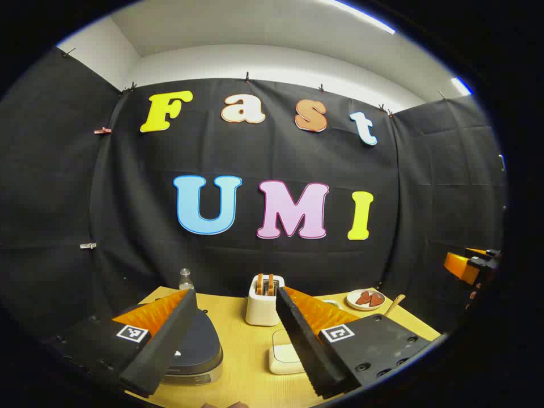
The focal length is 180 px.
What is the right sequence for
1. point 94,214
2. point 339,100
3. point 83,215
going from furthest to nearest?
point 339,100 > point 94,214 > point 83,215

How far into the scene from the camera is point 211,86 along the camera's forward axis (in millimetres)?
759

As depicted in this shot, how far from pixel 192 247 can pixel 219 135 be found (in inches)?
23.40

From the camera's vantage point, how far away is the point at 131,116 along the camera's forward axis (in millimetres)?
681

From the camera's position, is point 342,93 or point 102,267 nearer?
point 102,267

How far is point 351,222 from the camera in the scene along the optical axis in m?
0.800

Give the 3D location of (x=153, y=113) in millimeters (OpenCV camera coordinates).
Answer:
(-610, -575, 712)

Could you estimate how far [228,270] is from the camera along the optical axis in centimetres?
71.6

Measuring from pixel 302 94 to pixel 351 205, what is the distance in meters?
0.697

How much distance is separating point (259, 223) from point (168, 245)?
44.1 cm

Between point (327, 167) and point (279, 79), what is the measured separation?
628 millimetres

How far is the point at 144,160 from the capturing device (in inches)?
27.30

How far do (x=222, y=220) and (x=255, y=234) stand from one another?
154 mm

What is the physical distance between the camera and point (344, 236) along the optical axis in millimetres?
790

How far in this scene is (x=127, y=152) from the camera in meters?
0.682

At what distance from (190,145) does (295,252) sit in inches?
28.38

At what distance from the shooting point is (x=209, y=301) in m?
0.639

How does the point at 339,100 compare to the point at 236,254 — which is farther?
the point at 339,100

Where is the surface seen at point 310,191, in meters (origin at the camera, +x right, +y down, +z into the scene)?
(0.166, -0.059, 0.768)

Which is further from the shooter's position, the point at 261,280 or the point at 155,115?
the point at 155,115

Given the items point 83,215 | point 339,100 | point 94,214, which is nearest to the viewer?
point 83,215

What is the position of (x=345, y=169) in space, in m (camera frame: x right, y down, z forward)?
(0.360, -0.188, 0.811)

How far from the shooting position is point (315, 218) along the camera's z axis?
76.6cm
